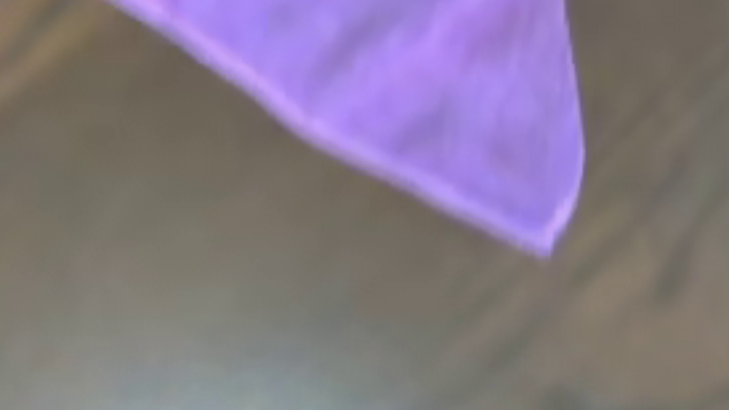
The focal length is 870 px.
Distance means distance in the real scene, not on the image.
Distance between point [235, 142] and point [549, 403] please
Approx. 13.2 centimetres
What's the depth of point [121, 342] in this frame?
Approx. 28.1 centimetres
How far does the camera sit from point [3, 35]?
Approx. 27.2 centimetres
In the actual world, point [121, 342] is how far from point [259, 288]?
Approx. 4.7 centimetres
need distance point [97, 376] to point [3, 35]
Approx. 11.4 centimetres
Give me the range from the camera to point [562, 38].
Approx. 27.5 centimetres
